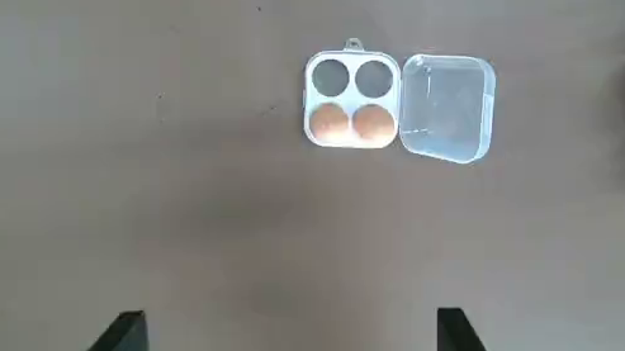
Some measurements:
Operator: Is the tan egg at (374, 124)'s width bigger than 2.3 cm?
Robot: Yes
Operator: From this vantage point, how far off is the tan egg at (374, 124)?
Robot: Roughly 52.2 cm.
